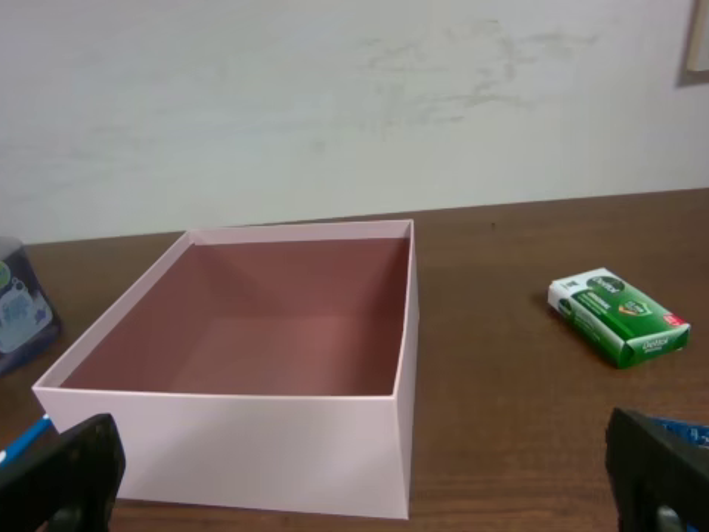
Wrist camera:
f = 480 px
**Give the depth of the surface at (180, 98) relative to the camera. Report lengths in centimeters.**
57.8 centimeters

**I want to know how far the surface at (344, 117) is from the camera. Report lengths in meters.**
0.579 meters

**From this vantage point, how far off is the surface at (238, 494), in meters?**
0.269 meters

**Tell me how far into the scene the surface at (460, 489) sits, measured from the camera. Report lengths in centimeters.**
27.2 centimeters

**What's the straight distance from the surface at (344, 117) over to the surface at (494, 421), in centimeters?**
40.1 centimeters

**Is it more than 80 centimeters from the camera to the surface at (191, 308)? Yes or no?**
no

